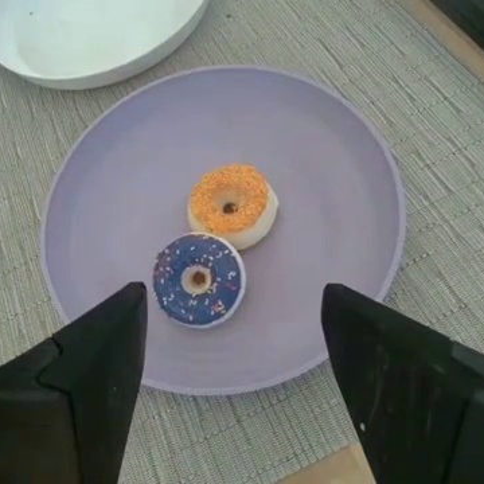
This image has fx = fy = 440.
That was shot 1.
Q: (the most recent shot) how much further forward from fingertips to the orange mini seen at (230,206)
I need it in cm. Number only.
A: 13.7
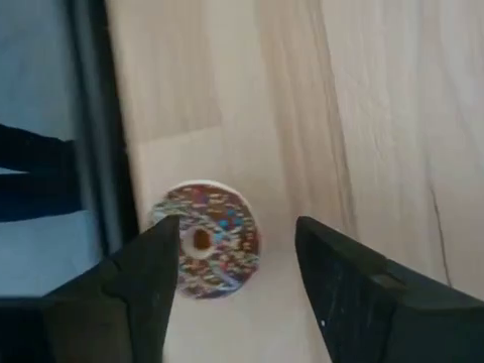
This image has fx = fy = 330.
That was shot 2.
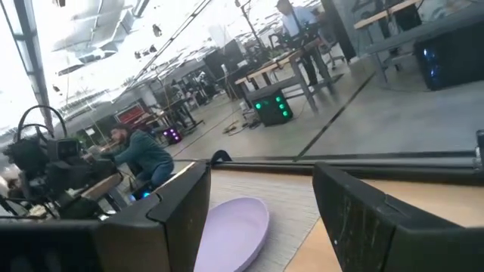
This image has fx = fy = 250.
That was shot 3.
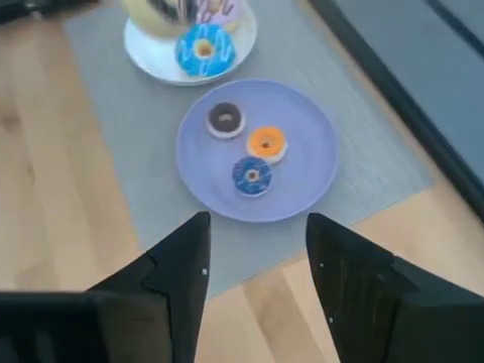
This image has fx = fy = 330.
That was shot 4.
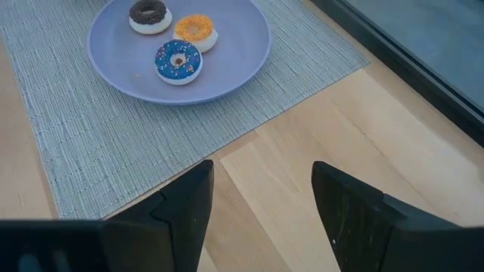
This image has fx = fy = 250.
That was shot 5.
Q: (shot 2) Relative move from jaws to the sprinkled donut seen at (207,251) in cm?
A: 1.2 left, 1.5 down and 1.5 forward
